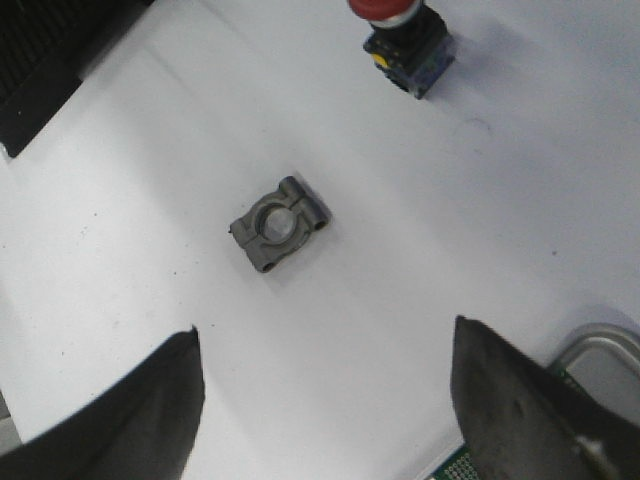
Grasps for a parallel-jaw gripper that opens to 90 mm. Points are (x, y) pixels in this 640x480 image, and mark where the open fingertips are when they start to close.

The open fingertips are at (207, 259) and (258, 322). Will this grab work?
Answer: No

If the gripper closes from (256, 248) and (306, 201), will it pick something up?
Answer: No

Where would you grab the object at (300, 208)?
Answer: [[254, 190], [309, 263]]

